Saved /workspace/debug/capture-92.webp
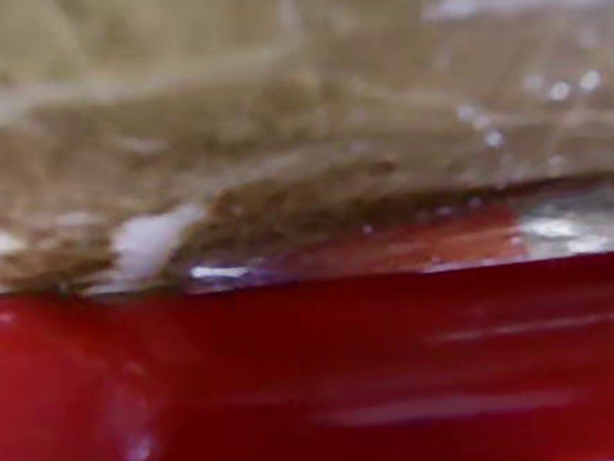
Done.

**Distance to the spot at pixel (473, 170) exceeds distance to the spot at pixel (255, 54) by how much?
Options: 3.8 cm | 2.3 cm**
2.3 cm

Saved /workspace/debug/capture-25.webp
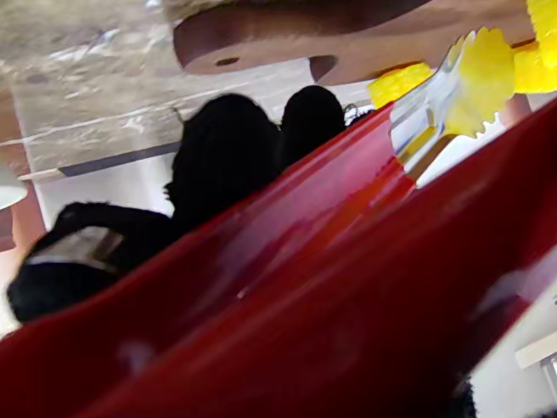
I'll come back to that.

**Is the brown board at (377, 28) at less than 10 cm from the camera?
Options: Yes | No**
No

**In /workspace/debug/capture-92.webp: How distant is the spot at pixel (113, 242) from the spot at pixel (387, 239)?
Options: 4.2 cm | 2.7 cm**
2.7 cm

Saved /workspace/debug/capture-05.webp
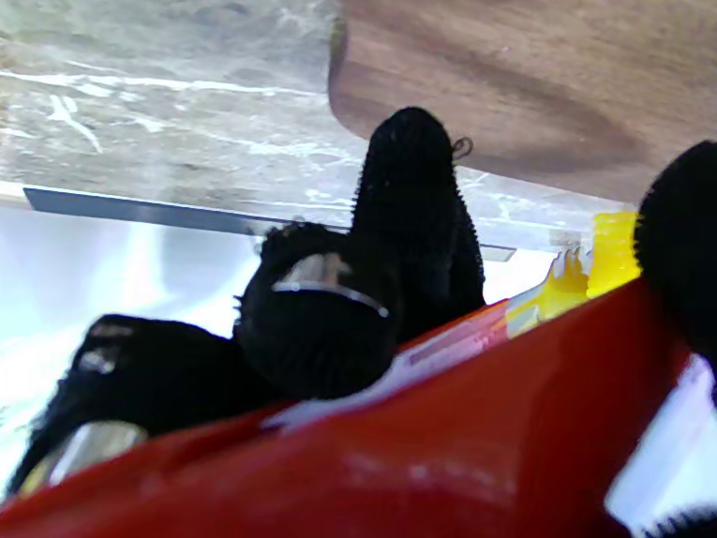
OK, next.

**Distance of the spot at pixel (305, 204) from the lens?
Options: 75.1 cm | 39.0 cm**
39.0 cm

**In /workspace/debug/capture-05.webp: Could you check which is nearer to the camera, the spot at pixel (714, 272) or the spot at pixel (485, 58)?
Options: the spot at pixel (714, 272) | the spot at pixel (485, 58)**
the spot at pixel (714, 272)

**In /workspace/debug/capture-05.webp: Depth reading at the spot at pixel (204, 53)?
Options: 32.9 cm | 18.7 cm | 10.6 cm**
18.7 cm

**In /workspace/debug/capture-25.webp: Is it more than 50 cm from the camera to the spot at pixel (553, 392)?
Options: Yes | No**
Yes

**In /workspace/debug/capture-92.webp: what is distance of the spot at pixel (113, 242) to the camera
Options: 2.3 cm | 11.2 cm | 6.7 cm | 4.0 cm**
6.7 cm

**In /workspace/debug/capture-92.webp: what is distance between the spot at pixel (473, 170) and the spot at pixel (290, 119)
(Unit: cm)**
2.1 cm.

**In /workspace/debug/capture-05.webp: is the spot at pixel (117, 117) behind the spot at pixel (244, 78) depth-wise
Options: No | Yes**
Yes

